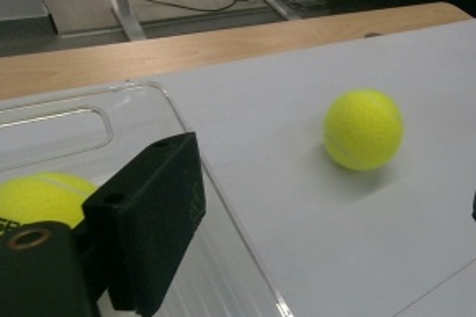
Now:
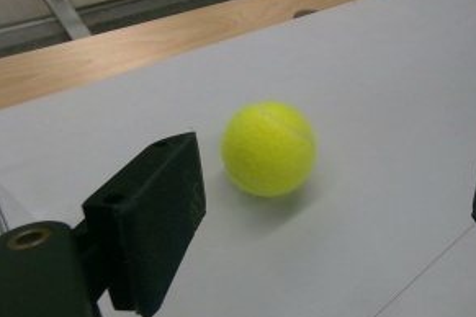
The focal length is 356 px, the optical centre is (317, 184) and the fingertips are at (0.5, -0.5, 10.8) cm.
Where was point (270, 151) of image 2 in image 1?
[372, 126]
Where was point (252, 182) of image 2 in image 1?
[353, 152]
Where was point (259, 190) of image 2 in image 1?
[354, 161]
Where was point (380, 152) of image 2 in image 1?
[446, 151]
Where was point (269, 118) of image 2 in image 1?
[372, 100]
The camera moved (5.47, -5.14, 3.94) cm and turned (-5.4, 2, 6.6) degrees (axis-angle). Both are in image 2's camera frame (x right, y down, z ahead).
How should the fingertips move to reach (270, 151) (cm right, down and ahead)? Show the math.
In image 1: (372, 126)
Lens distortion: small
Corrected for the turn = (372, 126) rotated by (5.4, -2, -6.6) degrees = (351, 86)
Shift in x = 351 - 270 = 81 px
Pixels from centre = 351 - 317 = 34 px
Depth = (focal length × move right - pixels from centre × move ahead) / shift = (356 × 5.47 - 34 × 3.94) / 81 = (1947.32 - 133.96) / 81 = 1813.36 / 81 = 22.4 cm
Right of the camera = (x - centre x) × depth / focal length = (270 - 317) × 22.4 / 356 = -3.0 cm
Down from the camera = (y - centre y) × depth / focal length = (151 - 184) × 22.4 / 356 = -2.1 cm
Offset = (right, down, depth) - fingertips = (-3.0, -2.1, 22.4) - (0.5, -0.5, 10.8) = (-3.5, -1.6, 11.6) cm
Is that point where the fingertips would close? no
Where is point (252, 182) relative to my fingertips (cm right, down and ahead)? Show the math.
In image 1: (353, 152)
Lens distortion: small
Corrected for the turn = (353, 152) rotated by (5.4, -2, -6.6) degrees = (335, 115)
Shift in x = 335 - 252 = 83 px
Pixels from centre = 335 - 317 = 18 px
Depth = (focal length × move right - pixels from centre × move ahead) / shift = (356 × 5.47 - 18 × 3.94) / 83 = (1947.32 - 70.92) / 83 = 1876.4 / 83 = 22.6 cm
Right of the camera = (x - centre x) × depth / focal length = (252 - 317) × 22.6 / 356 = -4.1 cm
Down from the camera = (y - centre y) × depth / focal length = (182 - 184) × 22.6 / 356 = -0.1 cm
Offset = (right, down, depth) - fingertips = (-4.1, -0.1, 22.6) - (0.5, -0.5, 10.8) = (-4.6, 0.4, 11.8) cm
Is that point where the fingertips would close? no
